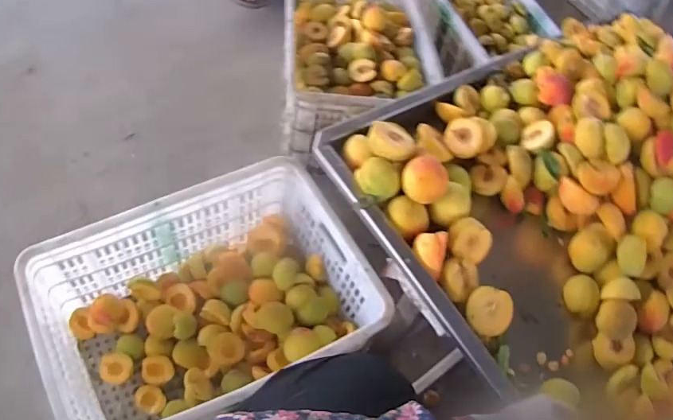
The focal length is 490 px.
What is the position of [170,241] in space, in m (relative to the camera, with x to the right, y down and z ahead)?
(-0.307, 0.063, 0.876)

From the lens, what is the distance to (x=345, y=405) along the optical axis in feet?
1.848

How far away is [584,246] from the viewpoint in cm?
66.7

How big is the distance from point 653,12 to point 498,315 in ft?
7.521

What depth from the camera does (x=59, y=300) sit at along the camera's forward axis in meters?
0.803

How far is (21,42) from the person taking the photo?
1.290 metres

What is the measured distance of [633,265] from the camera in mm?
601

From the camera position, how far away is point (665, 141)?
665mm

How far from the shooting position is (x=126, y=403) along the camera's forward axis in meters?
0.817

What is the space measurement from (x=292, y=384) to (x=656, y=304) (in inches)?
21.31

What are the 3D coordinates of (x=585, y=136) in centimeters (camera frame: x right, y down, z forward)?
(38.7, -10.1, 68.1)

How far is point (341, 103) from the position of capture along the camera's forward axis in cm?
103.9

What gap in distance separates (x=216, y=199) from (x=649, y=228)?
72.9cm

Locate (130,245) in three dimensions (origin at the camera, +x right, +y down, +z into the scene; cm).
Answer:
(-35.9, 6.8, 81.2)

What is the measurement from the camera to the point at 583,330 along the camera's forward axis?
652mm
